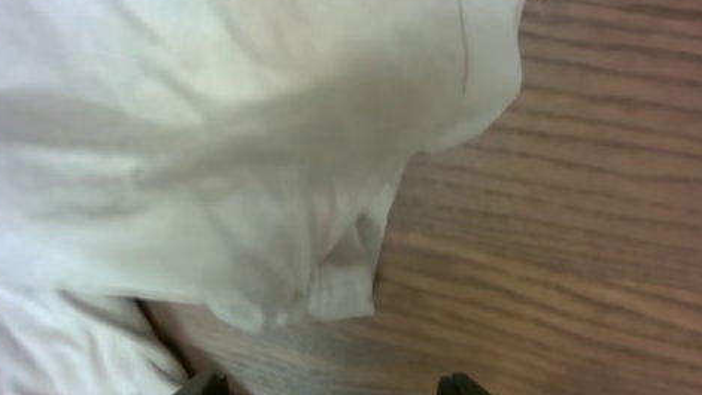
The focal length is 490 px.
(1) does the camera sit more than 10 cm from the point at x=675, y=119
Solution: Yep
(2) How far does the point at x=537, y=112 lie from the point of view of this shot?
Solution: ~20.9 cm
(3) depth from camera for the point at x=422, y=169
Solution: ~21.1 cm
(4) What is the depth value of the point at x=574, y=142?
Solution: ~21.1 cm
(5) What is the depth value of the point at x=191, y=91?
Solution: ~20.5 cm
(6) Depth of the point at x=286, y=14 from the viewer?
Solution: ~20.2 cm
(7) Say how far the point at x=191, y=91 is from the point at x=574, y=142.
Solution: ~16.5 cm
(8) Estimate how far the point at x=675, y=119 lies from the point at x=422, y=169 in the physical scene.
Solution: ~10.8 cm
